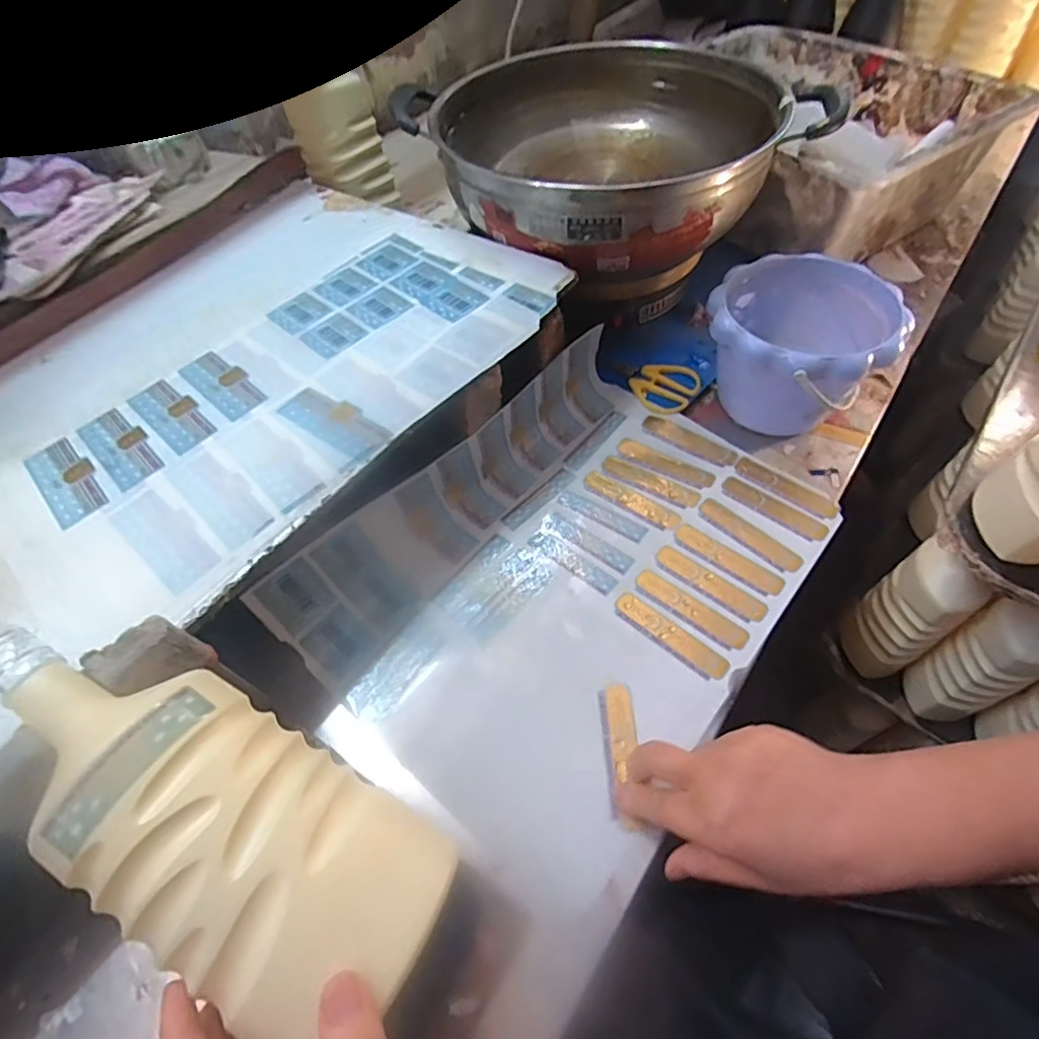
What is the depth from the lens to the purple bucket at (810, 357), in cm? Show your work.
Edges: (709, 331), (913, 331)
Physical size across the view: about 19.2 cm
Size in pixels = 913 - 709 = 204 px
Focal length: about 570 px
Depth = focal length * physical size / size in pixels = 570 * 19.2 / 204 = 53.6 cm
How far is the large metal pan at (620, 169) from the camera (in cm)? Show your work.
Edges: (390, 111), (850, 111)
Physical size across the view: about 47.0 cm
Size in pixels = 850 - 390 = 460 px
Depth = focal length * physical size / size in pixels = 570 * 47.0 / 460 = 58.2 cm
